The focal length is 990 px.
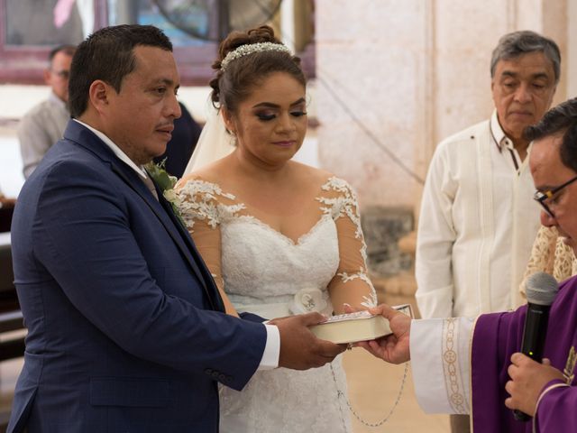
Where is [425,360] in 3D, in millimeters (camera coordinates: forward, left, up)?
(2977, -409, -430)

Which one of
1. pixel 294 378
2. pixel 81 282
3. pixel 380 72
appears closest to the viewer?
pixel 81 282

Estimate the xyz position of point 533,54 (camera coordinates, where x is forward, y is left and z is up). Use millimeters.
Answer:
(4441, -1093, 723)

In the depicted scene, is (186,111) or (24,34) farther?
(24,34)

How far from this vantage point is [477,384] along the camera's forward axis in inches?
111

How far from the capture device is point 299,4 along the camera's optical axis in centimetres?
953

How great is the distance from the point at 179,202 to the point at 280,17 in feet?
22.3

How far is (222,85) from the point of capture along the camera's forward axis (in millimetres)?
3504

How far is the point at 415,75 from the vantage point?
27.4ft

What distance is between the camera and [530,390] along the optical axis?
245 centimetres

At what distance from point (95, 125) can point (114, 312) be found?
0.55 metres

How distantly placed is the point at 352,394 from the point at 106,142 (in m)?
4.01

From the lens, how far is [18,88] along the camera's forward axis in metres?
10.2

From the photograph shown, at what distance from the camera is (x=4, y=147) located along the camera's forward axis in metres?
10.1

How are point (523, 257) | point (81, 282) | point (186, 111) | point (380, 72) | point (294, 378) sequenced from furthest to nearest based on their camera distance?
point (380, 72) → point (186, 111) → point (523, 257) → point (294, 378) → point (81, 282)

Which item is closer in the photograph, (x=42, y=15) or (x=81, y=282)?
(x=81, y=282)

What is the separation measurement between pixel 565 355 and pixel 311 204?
1.15 meters

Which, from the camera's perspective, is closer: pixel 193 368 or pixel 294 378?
pixel 193 368

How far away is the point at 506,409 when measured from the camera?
2801 mm

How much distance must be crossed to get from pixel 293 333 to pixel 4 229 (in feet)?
14.0

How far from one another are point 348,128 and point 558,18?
85.8 inches

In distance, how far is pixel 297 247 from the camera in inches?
131

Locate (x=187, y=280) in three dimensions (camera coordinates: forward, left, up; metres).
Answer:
(2.73, 0.28, -0.17)
